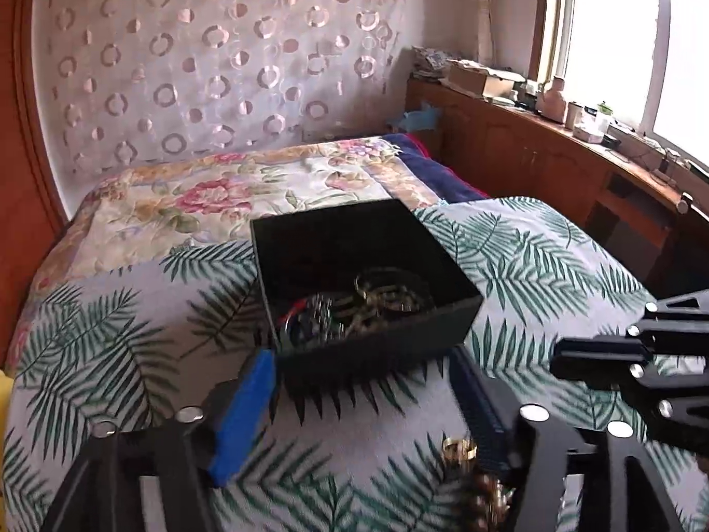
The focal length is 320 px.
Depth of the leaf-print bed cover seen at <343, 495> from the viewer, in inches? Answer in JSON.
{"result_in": 5.6}
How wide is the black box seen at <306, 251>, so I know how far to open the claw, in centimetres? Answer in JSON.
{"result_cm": 14.6}
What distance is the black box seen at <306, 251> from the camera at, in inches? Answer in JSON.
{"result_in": 10.1}
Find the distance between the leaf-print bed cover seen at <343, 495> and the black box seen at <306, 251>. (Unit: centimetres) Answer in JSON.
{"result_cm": 18.3}
